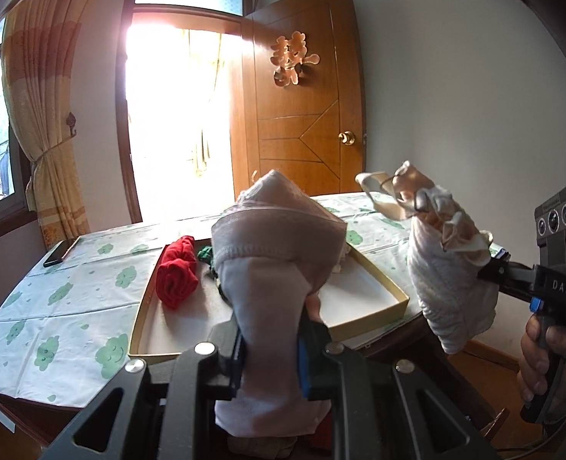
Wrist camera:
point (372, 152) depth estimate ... 990 millimetres
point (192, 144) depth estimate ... 2592 millimetres
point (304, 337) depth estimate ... 85 millimetres
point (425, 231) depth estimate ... 130 millimetres
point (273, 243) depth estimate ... 98 millimetres
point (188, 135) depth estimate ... 2519 millimetres
